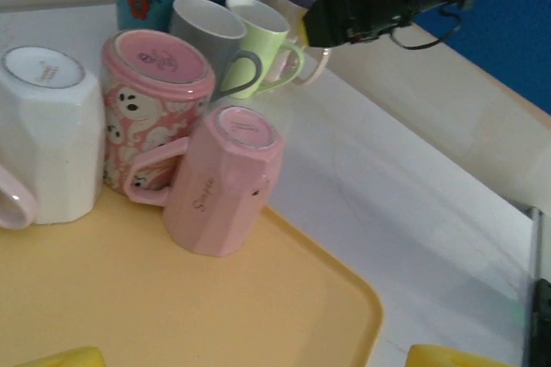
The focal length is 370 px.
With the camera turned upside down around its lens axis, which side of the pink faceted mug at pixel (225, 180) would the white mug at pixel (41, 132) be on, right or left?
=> right
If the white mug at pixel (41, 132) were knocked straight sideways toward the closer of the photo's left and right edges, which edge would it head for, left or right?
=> left
